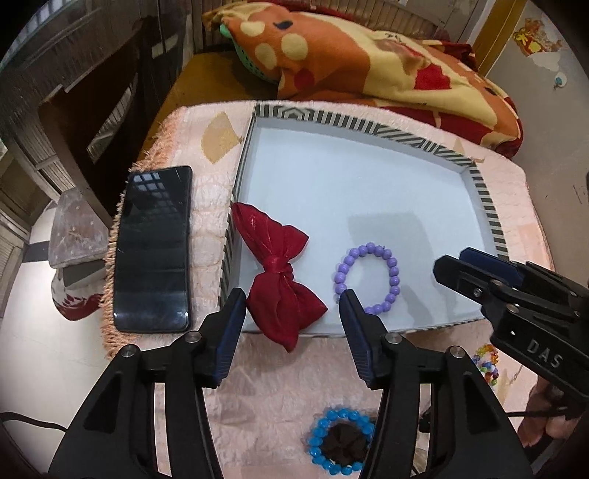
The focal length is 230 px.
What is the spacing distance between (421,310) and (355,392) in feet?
0.327

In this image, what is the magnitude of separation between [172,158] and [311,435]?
0.299 metres

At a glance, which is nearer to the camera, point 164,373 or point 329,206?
point 164,373

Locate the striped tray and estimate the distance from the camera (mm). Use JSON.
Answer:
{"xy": [368, 127], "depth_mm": 238}

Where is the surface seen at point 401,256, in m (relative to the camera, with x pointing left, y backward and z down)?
(-0.110, -0.207, 0.015)

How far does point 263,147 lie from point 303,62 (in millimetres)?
120

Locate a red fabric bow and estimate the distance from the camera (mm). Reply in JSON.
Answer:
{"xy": [279, 272], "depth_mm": 157}

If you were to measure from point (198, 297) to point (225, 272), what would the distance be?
0.043 meters

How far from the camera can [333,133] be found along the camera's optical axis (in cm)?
25.1

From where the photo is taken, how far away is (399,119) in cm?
26.1

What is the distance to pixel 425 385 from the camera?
16.2cm

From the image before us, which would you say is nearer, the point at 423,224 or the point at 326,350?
the point at 326,350

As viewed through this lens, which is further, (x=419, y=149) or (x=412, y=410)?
(x=419, y=149)

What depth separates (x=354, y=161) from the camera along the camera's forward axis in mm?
245

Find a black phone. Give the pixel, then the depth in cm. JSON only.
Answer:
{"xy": [152, 251], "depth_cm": 17.0}

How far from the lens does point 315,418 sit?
144mm

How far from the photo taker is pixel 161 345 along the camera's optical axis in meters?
0.148

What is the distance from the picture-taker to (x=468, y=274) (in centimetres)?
10.3

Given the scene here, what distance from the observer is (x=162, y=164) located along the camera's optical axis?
20.6 centimetres

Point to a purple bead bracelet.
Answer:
(394, 272)

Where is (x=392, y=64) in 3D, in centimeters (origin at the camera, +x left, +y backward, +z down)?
(-13.4, -21.1, -23.5)
